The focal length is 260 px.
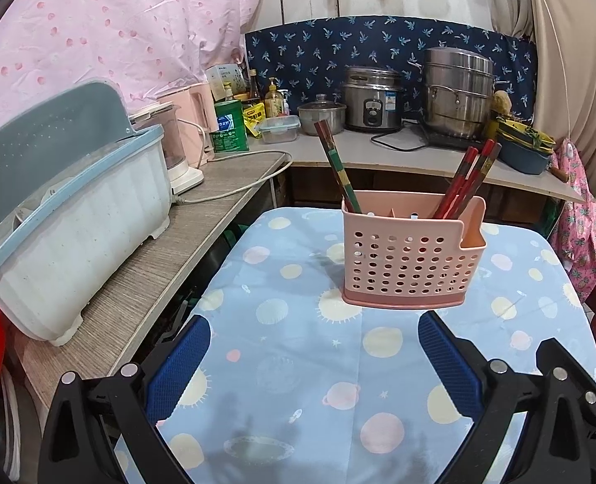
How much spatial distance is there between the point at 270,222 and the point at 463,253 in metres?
0.380

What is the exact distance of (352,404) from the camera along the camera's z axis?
0.235m

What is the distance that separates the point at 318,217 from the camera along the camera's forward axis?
1.746 feet

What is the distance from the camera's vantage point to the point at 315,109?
2.731 ft

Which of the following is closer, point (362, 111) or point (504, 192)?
point (504, 192)

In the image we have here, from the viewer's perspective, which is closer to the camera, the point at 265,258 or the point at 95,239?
the point at 95,239

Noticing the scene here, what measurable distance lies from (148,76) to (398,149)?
2.706 ft

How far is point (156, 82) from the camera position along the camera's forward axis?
60.4 cm

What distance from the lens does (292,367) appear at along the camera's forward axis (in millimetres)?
282

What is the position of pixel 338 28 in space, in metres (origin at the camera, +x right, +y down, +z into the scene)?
(0.163, -0.961, 0.839)

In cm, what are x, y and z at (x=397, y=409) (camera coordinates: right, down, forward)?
(10.5, 18.3, 21.8)

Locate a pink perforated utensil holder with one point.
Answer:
[411,256]

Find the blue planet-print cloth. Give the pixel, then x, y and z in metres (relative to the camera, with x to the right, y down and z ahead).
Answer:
[311, 368], at (0.014, 0.150, 0.277)

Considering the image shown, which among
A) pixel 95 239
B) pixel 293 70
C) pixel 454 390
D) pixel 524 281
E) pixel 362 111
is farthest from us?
pixel 293 70

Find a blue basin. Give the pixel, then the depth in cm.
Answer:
[523,152], 54.2 cm

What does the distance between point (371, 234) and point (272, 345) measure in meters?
0.185

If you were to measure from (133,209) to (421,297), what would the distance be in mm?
437

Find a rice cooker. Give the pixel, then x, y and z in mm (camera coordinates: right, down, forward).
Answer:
(371, 100), at (261, -512, 796)

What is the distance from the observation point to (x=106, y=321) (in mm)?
273

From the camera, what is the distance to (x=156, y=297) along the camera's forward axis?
12.13 inches

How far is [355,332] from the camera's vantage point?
0.307m

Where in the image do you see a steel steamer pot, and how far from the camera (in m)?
(456, 90), 0.599 m
